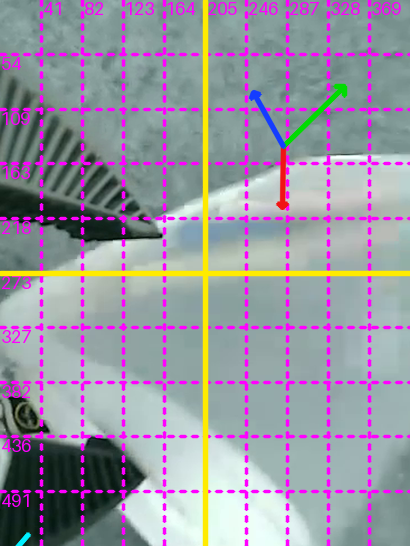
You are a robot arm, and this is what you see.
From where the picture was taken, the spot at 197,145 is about 0.297 metres away.
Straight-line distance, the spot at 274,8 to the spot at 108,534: 0.319 metres.
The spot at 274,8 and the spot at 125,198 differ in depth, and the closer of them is the spot at 125,198.
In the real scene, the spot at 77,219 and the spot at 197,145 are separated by 0.201 metres, point to point.
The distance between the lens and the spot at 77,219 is 0.108 metres.
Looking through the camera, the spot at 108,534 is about 0.281 metres away.
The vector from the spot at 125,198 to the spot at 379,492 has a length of 0.267 metres.
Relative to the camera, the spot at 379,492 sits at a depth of 0.300 metres.
